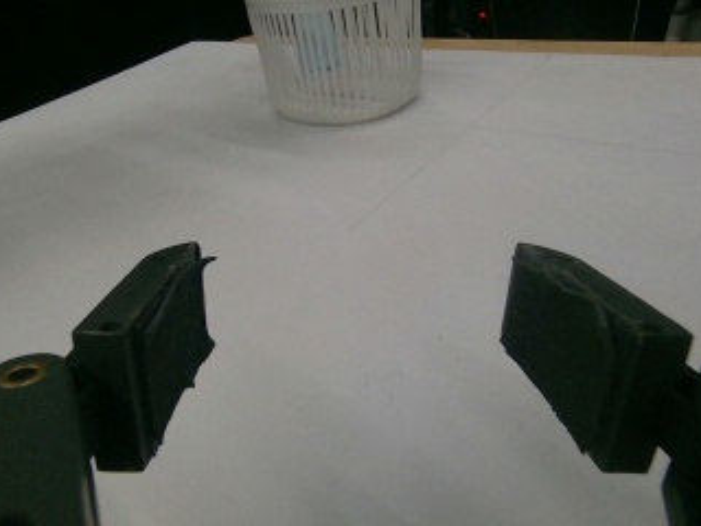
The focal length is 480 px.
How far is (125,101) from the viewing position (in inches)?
19.11

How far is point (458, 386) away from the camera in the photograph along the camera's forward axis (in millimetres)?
167

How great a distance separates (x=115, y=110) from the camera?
0.470 m

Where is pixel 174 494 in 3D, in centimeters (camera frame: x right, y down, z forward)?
(-5.6, 7.4, 14.8)

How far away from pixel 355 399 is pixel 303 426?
0.020 metres

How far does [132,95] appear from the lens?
501 millimetres

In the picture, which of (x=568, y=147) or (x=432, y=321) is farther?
(x=568, y=147)

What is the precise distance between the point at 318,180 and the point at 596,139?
16.3 centimetres

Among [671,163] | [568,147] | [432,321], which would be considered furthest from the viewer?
[568,147]

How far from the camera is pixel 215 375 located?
0.184m

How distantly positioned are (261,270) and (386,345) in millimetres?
79

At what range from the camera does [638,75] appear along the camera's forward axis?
0.348 m

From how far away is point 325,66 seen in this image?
1.057 ft

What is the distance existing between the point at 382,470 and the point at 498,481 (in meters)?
0.034

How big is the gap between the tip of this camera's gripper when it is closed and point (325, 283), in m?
0.106

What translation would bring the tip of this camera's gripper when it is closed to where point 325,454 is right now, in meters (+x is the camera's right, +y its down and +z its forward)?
(-0.009, 0.055, 0.040)

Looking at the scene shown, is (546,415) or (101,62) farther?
(101,62)

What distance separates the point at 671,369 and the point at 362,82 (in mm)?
300

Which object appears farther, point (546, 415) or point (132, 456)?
point (546, 415)

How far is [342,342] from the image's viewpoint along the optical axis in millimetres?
188

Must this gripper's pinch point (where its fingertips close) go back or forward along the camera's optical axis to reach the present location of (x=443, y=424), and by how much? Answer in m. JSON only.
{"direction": "forward", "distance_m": 0.043}

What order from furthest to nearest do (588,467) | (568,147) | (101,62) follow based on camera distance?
(101,62), (568,147), (588,467)

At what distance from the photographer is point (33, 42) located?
2.011 ft

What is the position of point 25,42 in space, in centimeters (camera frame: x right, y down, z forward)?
(-43.7, -29.6, 60.5)

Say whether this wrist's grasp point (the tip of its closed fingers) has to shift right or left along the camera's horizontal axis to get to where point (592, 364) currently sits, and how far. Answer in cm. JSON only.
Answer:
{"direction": "right", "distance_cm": 3.7}

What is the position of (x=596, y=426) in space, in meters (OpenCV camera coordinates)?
(0.038, 0.026, 0.077)

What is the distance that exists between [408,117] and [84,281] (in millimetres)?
241
